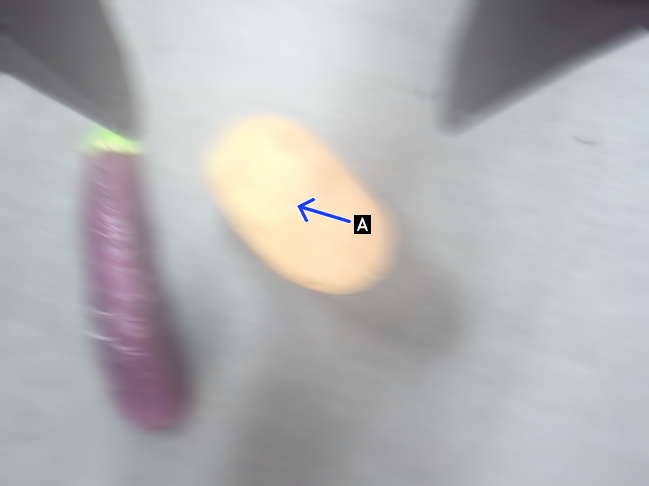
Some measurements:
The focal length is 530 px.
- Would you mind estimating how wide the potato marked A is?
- Roughly 5.5 cm.
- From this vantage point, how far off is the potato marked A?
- Maybe 21.8 cm.
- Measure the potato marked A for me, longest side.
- Best guess, 9.6 cm.
